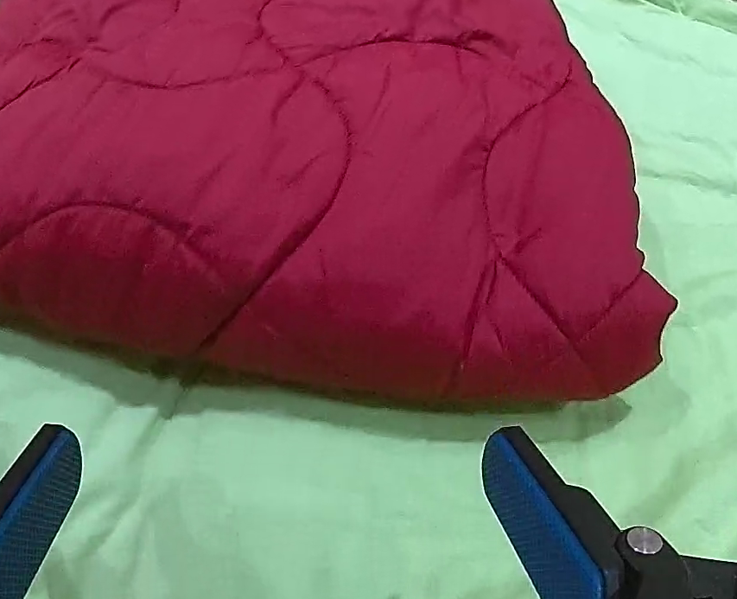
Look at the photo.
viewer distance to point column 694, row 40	17.6 in
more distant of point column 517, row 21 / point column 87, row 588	Point column 517, row 21
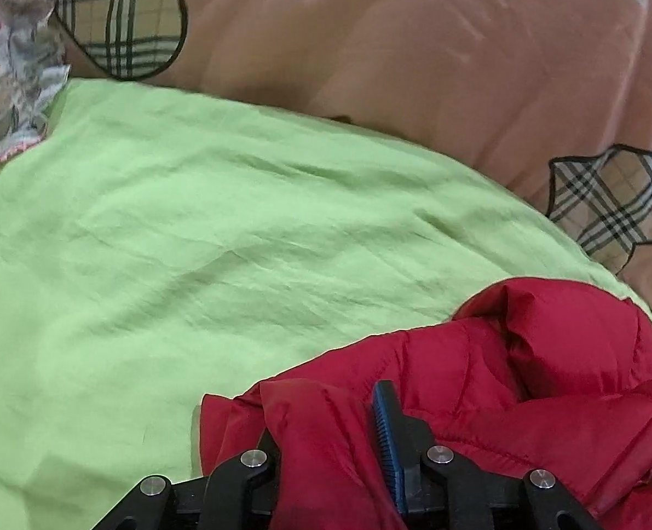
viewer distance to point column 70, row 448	5.0 in
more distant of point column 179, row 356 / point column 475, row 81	Point column 475, row 81
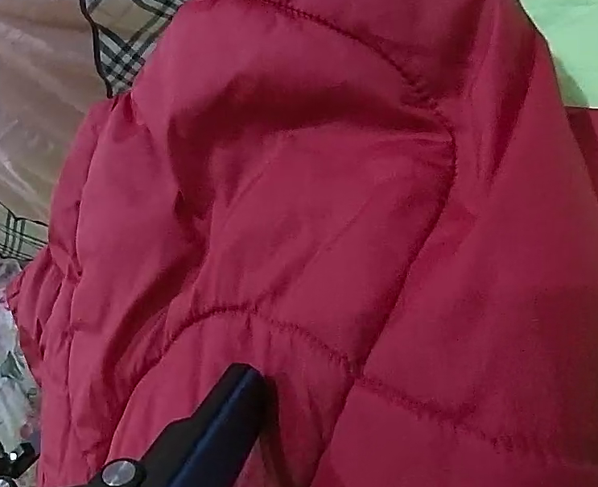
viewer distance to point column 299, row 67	4.9 in
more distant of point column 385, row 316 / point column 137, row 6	Point column 137, row 6
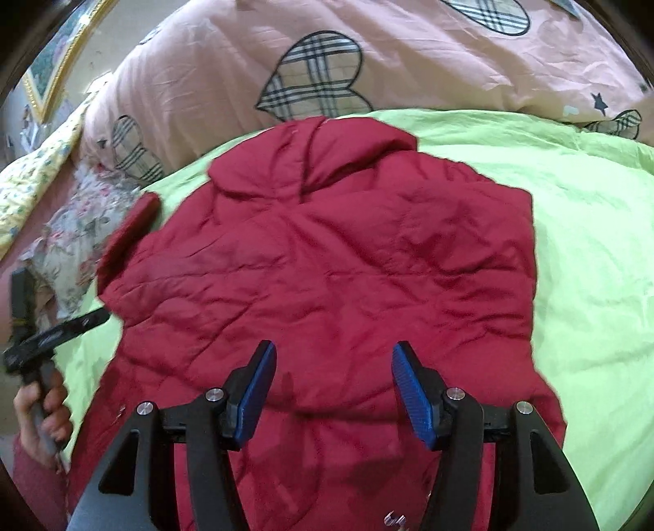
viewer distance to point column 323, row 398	5.1 in
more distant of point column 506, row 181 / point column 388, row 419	Point column 506, row 181
